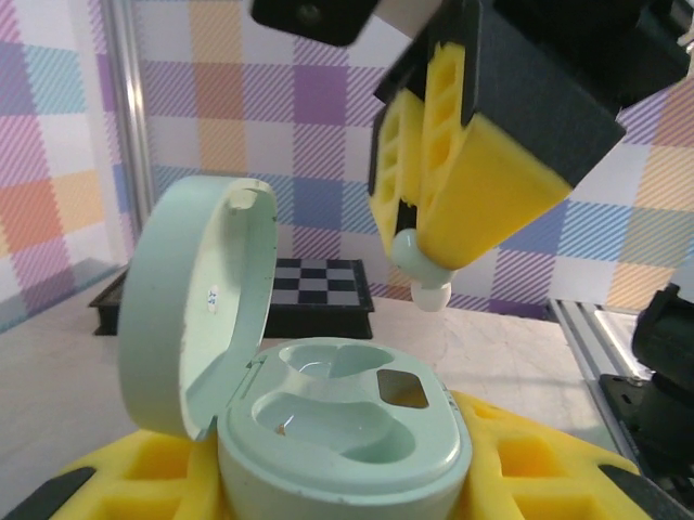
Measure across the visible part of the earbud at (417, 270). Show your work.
Actual size ≈ 2.6 cm
Endpoints: (392, 243), (448, 302)
Size in pixels = √((448 - 392)² + (302 - 243)²) = 81 px
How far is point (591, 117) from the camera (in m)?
0.12
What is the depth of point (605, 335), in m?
0.59
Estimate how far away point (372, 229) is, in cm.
72.7
